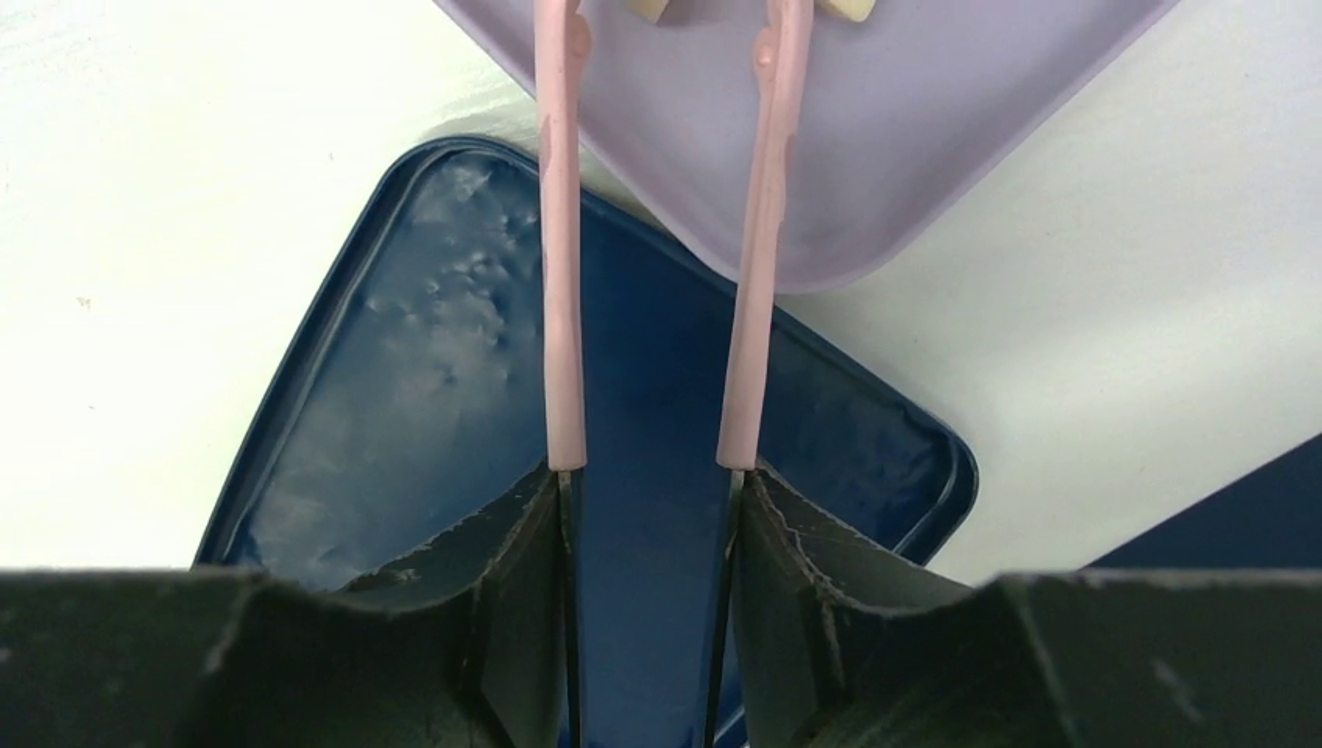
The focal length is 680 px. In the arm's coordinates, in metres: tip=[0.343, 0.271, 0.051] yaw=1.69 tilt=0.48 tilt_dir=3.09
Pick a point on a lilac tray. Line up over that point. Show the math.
Lilac tray: at (939, 78)
Going straight down, the gripper lands at: (639, 380)
Error right in the picture ≈ 0.071 m
Error up in the picture ≈ 0.076 m
Picture right, in the arm's axes = (cos(yaw), sin(yaw)) = (cos(1.69), sin(1.69)) = (-0.119, 0.993)
Picture up, in the arm's axes = (-sin(yaw), cos(yaw)) = (-0.993, -0.119)
Move = error right * picture right + error up * picture up = 0.071 * (-0.119, 0.993) + 0.076 * (-0.993, -0.119) = (-0.084, 0.061) m
Goal = tip + move = (0.343, 0.271) + (-0.084, 0.061) = (0.259, 0.332) m
Length of the move = sqrt((-0.084)^2 + 0.061^2) = 0.104 m
Lined up before the move (within 0.02 m)? 0.104 >= 0.02, so no
